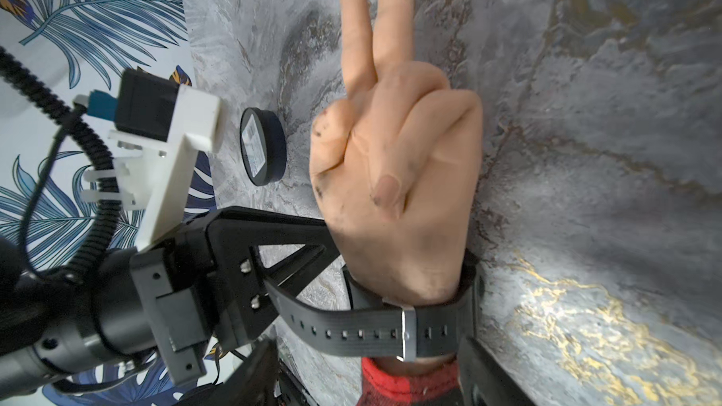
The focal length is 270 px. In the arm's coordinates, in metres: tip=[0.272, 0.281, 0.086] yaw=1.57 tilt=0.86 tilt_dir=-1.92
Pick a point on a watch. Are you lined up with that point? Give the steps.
Watch: at (383, 329)
Where the gripper would land if lowered vertically: (404, 331)
Gap right in the picture ≈ -0.007 m
Gap up in the picture ≈ 0.000 m
Picture right, in the arm's axes = (cos(yaw), sin(yaw)) = (cos(1.57), sin(1.57)) = (0.001, 1.000)
Picture up, in the arm's axes = (-sin(yaw), cos(yaw)) = (-1.000, 0.001)
Move = gap right × picture right + gap up × picture up = -0.007 × (0.001, 1.000) + 0.000 × (-1.000, 0.001) = (0.000, -0.007) m
Goal = tip + move = (0.272, 0.281) + (0.000, -0.007) = (0.272, 0.274) m
Length of the move = √(0.000² + (-0.007)²) = 0.007 m
Lined up (within 0.02 m)? 0.007 < 0.02, so yes
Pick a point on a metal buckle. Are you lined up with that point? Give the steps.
Metal buckle: at (406, 310)
Where the gripper would land if lowered vertically: (404, 331)
Gap right in the picture ≈ -0.001 m
Gap up in the picture ≈ 0.008 m
Picture right, in the arm's axes = (cos(yaw), sin(yaw)) = (cos(1.57), sin(1.57)) = (0.001, 1.000)
Picture up, in the arm's axes = (-sin(yaw), cos(yaw)) = (-1.000, 0.001)
Move = gap right × picture right + gap up × picture up = -0.001 × (0.001, 1.000) + 0.008 × (-1.000, 0.001) = (-0.008, -0.001) m
Goal = tip + move = (0.272, 0.281) + (-0.008, -0.001) = (0.264, 0.280) m
Length of the move = √((-0.008)² + (-0.001)²) = 0.008 m
Lined up (within 0.02 m)? 0.008 < 0.02, so yes
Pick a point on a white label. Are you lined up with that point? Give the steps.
White label: at (250, 138)
Where the gripper would land if lowered vertically: (404, 331)
Gap right in the picture ≈ -0.255 m
Gap up in the picture ≈ 0.074 m
Picture right, in the arm's axes = (cos(yaw), sin(yaw)) = (cos(1.57), sin(1.57)) = (0.001, 1.000)
Picture up, in the arm's axes = (-sin(yaw), cos(yaw)) = (-1.000, 0.001)
Move = gap right × picture right + gap up × picture up = -0.255 × (0.001, 1.000) + 0.074 × (-1.000, 0.001) = (-0.074, -0.255) m
Goal = tip + move = (0.272, 0.281) + (-0.074, -0.255) = (0.198, 0.026) m
Length of the move = √((-0.074)² + (-0.255)²) = 0.266 m
Lined up (within 0.02 m)? 0.266 ≥ 0.02, so no
